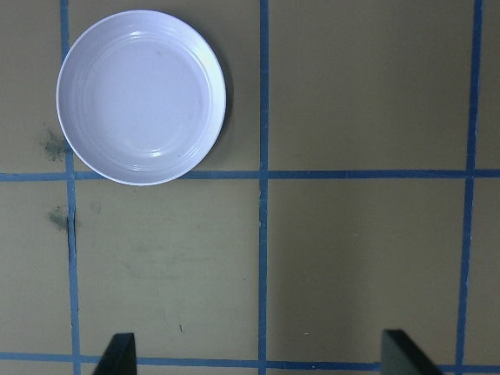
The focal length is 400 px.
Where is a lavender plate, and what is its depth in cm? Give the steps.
Location: (142, 96)
Edges: (141, 10), (141, 185)
Size in the image = 185 - 10 = 175 px
Real size ≈ 20.0 cm
Depth = focal length · real size / size in the image = 400 · 20.0 / 175 = 45.7 cm
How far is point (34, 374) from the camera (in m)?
0.531
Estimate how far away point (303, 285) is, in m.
0.496
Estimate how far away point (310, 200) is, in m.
0.486
